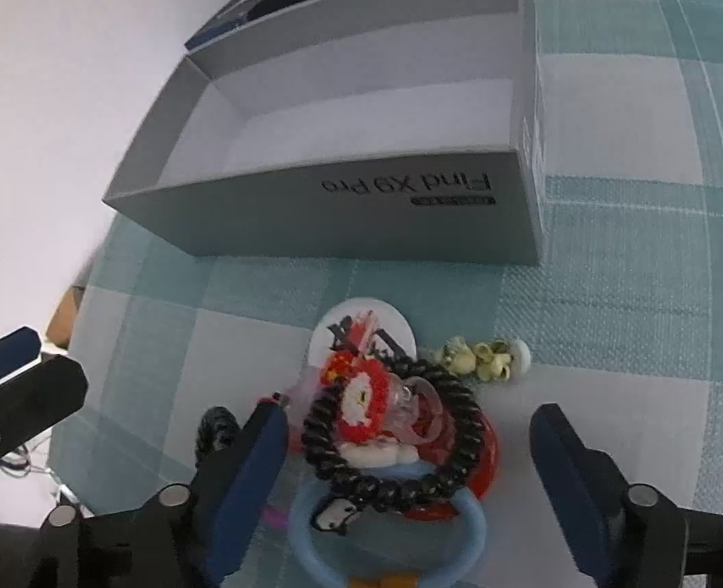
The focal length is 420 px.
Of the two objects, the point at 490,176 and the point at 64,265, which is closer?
the point at 490,176

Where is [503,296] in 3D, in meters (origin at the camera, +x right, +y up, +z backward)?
(0.047, -0.001, -0.136)

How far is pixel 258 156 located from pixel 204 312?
0.089 m

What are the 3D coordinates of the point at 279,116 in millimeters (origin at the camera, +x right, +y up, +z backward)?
(-49, 101, -226)

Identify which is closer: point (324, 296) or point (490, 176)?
point (490, 176)

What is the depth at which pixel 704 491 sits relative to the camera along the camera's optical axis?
82 mm

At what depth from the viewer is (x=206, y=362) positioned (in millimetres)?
187

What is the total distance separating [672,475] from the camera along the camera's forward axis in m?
0.090

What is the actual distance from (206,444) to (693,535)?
0.544 ft

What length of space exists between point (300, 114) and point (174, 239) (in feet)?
0.310

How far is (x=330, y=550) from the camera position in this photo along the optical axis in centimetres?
13.0

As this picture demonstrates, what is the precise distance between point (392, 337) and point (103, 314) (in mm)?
211

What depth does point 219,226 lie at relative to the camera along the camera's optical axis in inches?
6.74

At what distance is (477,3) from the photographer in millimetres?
132

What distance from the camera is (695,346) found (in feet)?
0.324

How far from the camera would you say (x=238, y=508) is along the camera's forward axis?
0.077 metres

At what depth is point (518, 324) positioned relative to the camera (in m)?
0.130

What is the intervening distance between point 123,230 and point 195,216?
0.481 feet

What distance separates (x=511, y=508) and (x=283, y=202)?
120 mm

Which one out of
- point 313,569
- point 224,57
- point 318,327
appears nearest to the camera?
point 313,569

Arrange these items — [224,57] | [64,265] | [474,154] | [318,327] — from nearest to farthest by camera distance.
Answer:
[474,154], [318,327], [224,57], [64,265]

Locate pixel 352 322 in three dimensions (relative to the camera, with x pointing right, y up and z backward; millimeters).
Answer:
(-3, -10, -150)

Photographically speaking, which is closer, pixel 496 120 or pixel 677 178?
pixel 677 178
